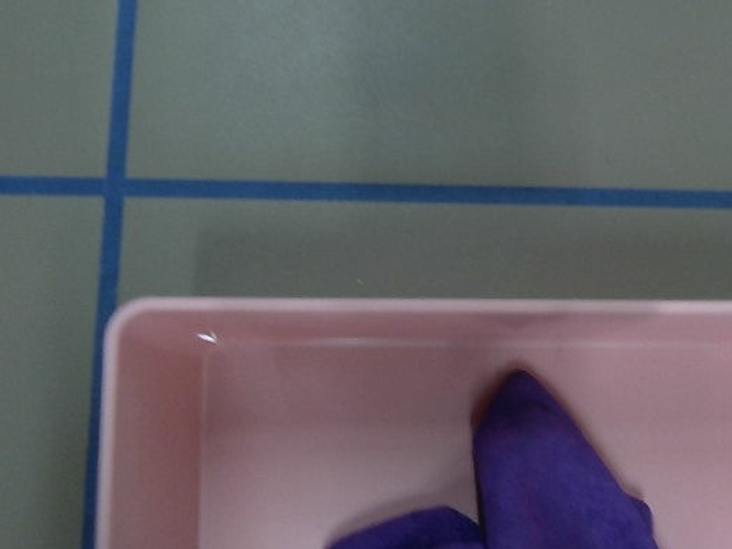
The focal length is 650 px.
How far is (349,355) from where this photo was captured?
0.328m

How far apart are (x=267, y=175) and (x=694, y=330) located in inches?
8.85

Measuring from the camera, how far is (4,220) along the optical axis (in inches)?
13.43

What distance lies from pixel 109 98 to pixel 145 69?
0.025 meters

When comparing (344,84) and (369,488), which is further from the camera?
(344,84)

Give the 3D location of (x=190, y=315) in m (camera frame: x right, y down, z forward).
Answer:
(-0.064, 0.015, 0.240)

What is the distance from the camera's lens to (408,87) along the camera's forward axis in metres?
0.354

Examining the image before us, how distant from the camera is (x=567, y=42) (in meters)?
0.358

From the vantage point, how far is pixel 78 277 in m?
0.337

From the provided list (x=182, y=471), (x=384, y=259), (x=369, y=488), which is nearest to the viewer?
(x=182, y=471)

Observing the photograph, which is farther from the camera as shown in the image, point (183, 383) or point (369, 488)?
point (369, 488)

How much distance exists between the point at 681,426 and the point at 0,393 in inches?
13.55

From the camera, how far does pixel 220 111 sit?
0.350m

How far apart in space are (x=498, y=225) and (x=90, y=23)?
246 millimetres

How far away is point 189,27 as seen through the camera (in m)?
0.357

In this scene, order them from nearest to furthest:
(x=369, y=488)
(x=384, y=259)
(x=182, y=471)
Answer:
(x=182, y=471) < (x=369, y=488) < (x=384, y=259)

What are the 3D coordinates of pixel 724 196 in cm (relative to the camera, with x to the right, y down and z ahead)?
(19.6, -4.3, 34.6)

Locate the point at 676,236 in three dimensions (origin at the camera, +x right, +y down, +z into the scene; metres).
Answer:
(0.168, -0.020, 0.343)

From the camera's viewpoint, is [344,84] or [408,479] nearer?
[408,479]

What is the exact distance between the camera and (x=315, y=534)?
31.5 centimetres

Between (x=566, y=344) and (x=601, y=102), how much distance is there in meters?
0.136

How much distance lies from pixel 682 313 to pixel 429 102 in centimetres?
18.0

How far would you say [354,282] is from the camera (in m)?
0.338
